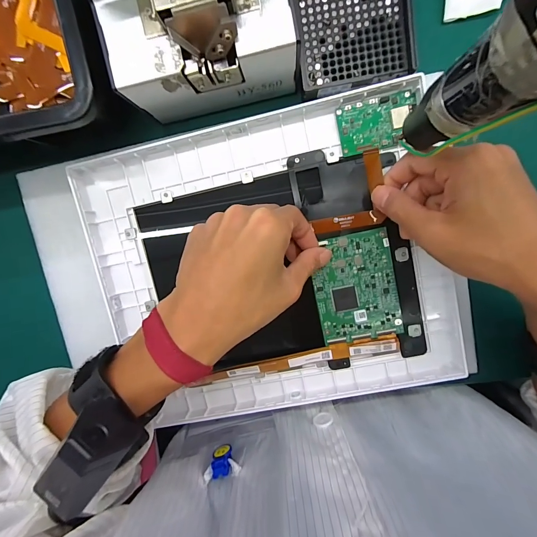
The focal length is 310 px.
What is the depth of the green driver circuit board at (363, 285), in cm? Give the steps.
Endpoints: (345, 234), (363, 338)
Physical size ~ 9.2 cm
Apparent size = sqrt((363 - 345)**2 + (338 - 234)**2) = 106 px
Depth = focal length * physical size / apparent size = 310 * 9.2 / 106 = 26.9 cm
